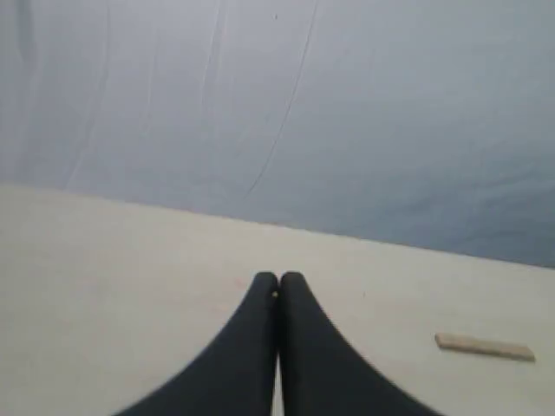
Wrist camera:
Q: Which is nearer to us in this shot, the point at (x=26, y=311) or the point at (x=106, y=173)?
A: The point at (x=26, y=311)
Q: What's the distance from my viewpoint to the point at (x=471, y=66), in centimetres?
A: Roughly 78.2 cm
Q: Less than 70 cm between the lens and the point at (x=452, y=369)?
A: Yep
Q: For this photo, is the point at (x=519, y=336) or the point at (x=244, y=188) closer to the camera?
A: The point at (x=519, y=336)
